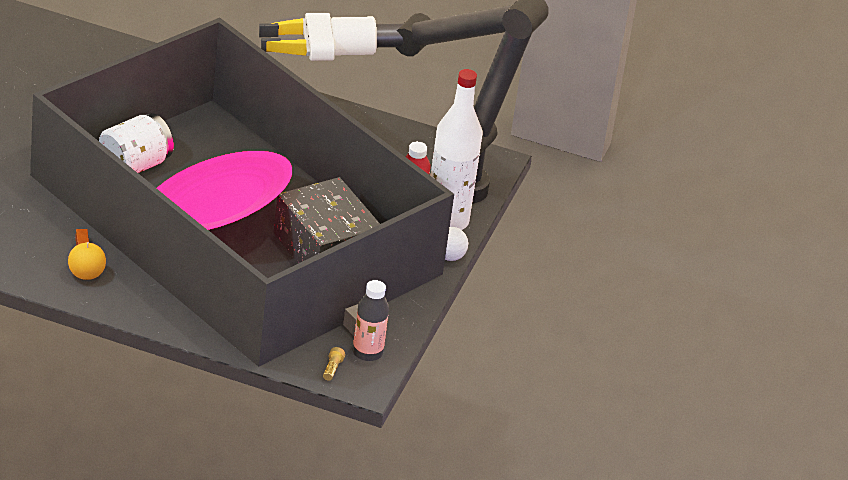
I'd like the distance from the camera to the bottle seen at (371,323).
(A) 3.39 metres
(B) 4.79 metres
(B)

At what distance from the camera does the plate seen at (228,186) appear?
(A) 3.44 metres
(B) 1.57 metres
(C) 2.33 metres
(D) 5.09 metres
(D)

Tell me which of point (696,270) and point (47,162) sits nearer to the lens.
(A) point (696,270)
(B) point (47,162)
(B)

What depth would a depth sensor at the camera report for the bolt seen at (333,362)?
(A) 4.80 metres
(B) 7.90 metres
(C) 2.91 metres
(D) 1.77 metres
(A)

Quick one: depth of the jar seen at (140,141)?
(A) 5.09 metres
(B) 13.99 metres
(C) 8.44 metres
(A)

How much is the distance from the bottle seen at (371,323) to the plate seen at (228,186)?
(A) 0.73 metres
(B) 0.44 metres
(B)

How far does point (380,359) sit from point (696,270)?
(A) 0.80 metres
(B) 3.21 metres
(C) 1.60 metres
(C)

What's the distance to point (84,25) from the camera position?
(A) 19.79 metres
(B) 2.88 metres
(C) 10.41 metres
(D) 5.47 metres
(D)

